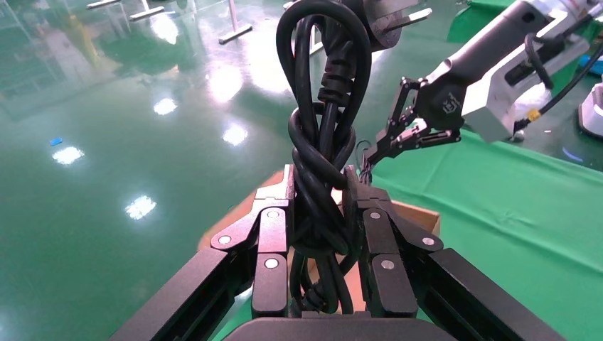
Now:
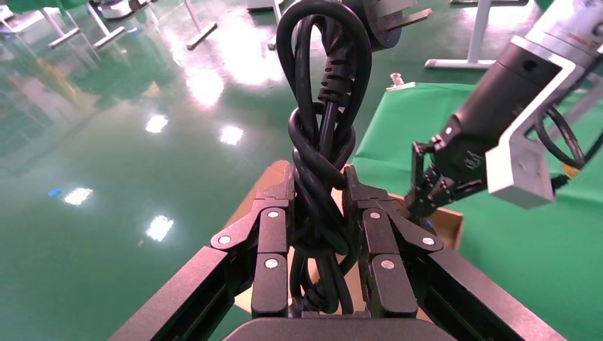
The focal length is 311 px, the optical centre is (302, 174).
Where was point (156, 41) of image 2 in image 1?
[189, 28]
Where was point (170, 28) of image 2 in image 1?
[207, 19]
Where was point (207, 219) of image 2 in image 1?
[195, 205]
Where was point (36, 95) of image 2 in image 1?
[58, 48]
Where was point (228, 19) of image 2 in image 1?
[264, 26]
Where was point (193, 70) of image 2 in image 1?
[219, 63]
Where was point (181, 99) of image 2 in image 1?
[201, 86]
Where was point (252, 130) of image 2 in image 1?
[262, 131]
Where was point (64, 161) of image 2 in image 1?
[70, 116]
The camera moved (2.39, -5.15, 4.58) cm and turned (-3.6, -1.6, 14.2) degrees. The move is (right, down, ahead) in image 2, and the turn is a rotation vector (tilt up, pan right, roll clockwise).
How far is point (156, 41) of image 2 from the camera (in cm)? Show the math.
Same point in image 1: (189, 28)
Lens distortion: small
Corrected for the turn = (189, 28) rotated by (3.6, 1.6, -14.2) degrees = (160, 38)
Parallax in x = 160 − 156 = 4 px, too small to triangulate
Depth ≈ 341.4 cm
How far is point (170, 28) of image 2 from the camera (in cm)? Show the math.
Same point in image 1: (207, 19)
Lens distortion: small
Corrected for the turn = (207, 19) rotated by (3.6, 1.6, -14.2) degrees = (175, 24)
Parallax in x = 175 − 170 = 5 px, too small to triangulate
Depth ≈ 359.4 cm
